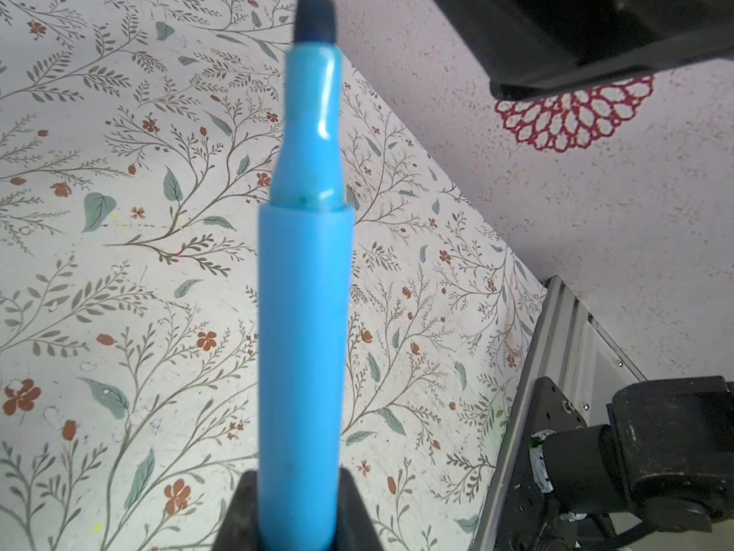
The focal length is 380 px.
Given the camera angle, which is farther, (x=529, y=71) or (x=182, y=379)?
(x=182, y=379)

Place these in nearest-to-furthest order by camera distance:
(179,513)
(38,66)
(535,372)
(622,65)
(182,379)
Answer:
(622,65), (179,513), (182,379), (38,66), (535,372)

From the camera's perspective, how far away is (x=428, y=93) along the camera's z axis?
0.60 meters

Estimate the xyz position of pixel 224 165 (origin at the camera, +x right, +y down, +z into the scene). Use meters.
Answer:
(-0.131, -0.093, 0.325)

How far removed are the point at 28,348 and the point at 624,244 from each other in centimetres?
66.0

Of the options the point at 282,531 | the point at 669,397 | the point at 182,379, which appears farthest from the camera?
the point at 669,397

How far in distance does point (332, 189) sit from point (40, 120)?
1.001 ft

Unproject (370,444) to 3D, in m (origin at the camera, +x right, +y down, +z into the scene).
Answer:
(-0.001, 0.120, 0.293)

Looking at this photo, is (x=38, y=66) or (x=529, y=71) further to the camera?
(x=38, y=66)

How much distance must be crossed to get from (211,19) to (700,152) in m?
0.57

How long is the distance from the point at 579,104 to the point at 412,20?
0.25 meters

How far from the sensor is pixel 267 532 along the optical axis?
68 mm

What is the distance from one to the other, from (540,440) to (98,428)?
0.38 meters

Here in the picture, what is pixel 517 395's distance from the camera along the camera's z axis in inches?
17.44

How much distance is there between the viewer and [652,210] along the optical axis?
0.55 m

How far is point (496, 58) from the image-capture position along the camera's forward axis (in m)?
0.10

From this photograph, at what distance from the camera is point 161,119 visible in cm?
30.4

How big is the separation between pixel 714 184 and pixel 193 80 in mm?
588

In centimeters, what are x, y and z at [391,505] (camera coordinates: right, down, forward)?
(1.5, 15.6, 28.2)

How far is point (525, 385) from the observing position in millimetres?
453

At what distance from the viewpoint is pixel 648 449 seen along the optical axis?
31.5cm

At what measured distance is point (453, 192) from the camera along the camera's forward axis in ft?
1.85

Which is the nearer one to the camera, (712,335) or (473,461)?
(473,461)
